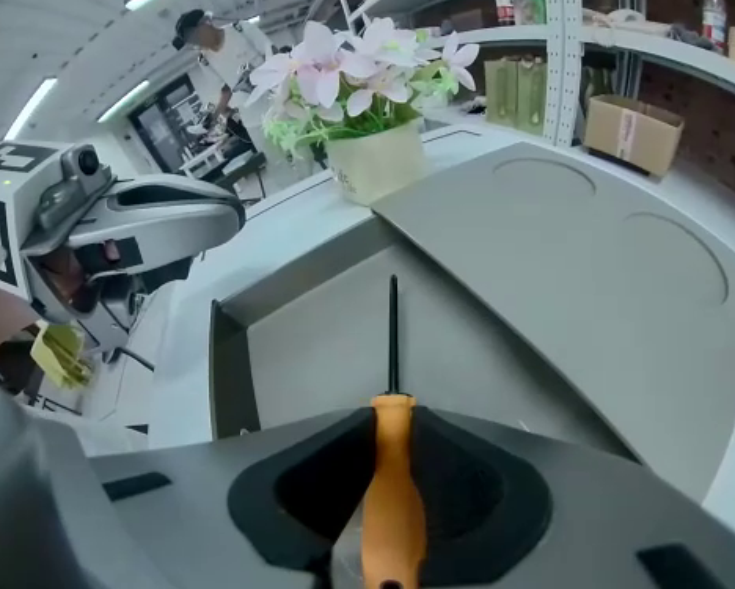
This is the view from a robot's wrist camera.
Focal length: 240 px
What depth does the camera see the screwdriver at [393, 497] at? -> 9.2 centimeters
Work out how far point [186, 215] is from the camera's viewpoint. -> 11.4 centimeters
How far does the camera sit from point [453, 294]? -> 15.0 centimeters
Which of point [372, 423] and point [552, 109] is the camera farther from? -> Point [552, 109]
Estimate the true distance between the screwdriver at [393, 497] and point [214, 373]. -> 11.6 centimeters
